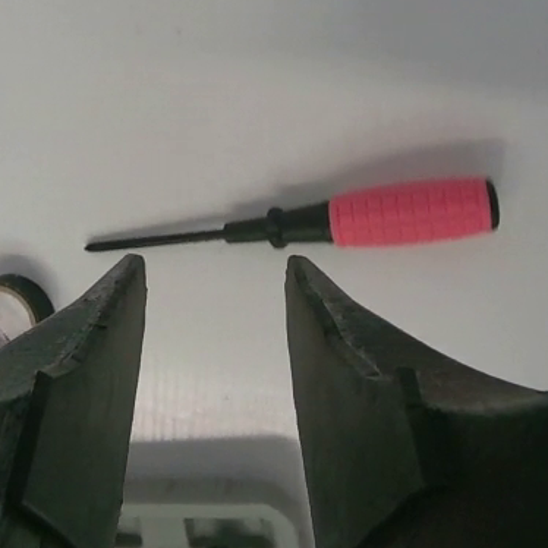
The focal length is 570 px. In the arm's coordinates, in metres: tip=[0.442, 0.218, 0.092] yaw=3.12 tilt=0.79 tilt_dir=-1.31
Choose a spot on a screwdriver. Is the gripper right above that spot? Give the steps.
Screwdriver: at (440, 208)
Going straight down, the gripper lands at: (266, 219)
Gap right in the picture ≈ 0.061 m
Gap up in the picture ≈ 0.008 m
Picture right, in the arm's axes = (cos(yaw), sin(yaw)) = (cos(3.12), sin(3.12)) = (-1.000, 0.022)
Picture up, in the arm's axes = (-sin(yaw), cos(yaw)) = (-0.022, -1.000)
Move = gap right × picture right + gap up × picture up = 0.061 × (-1.000, 0.022) + 0.008 × (-0.022, -1.000) = (-0.061, -0.007) m
Target = tip + move = (0.442, 0.218) + (-0.061, -0.007) = (0.381, 0.211) m
Length of the move = √((-0.061)² + (-0.007)²) = 0.061 m
Lined up (within 0.02 m)? 0.061 ≥ 0.02, so no
